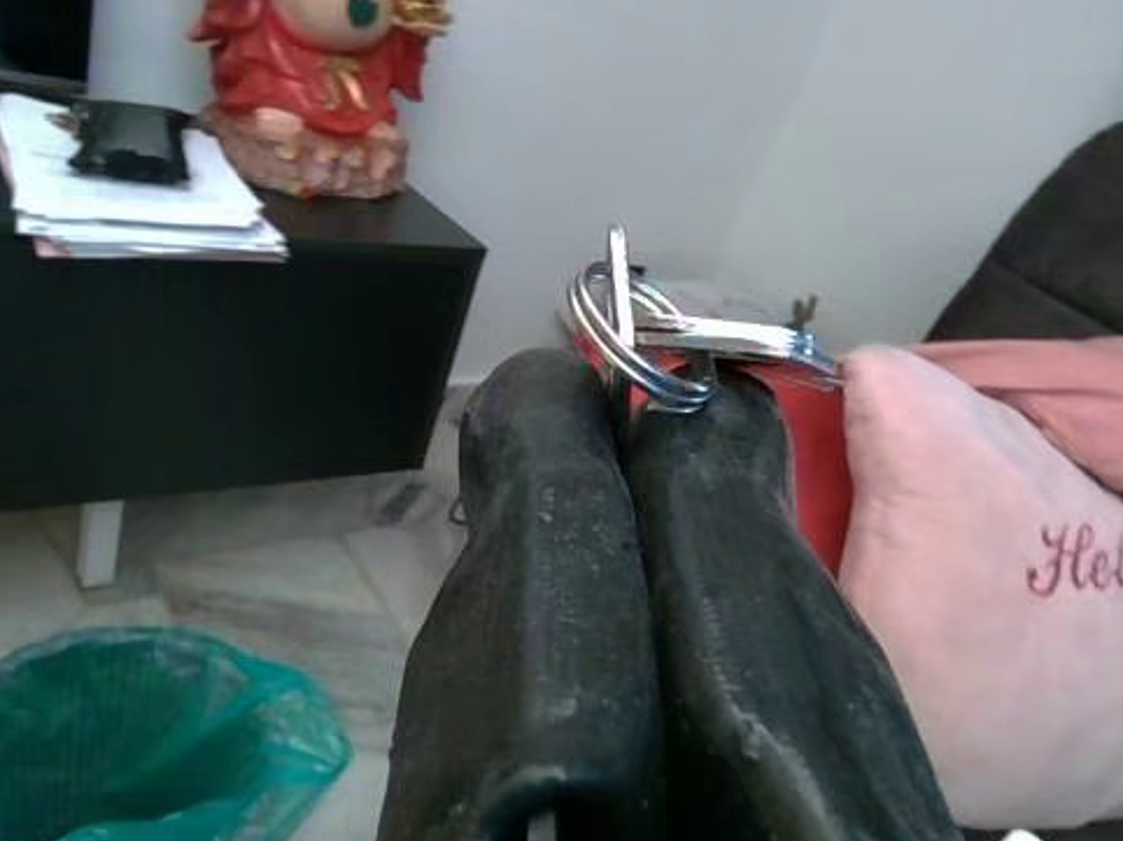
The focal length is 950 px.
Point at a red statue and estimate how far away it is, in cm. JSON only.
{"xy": [320, 10], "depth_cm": 113.2}
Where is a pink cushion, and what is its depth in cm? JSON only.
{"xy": [1016, 590], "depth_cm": 70.5}
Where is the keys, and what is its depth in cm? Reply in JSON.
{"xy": [735, 338], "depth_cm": 9.2}
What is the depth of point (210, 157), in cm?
109.0
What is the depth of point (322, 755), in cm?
80.0
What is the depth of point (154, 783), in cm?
87.3
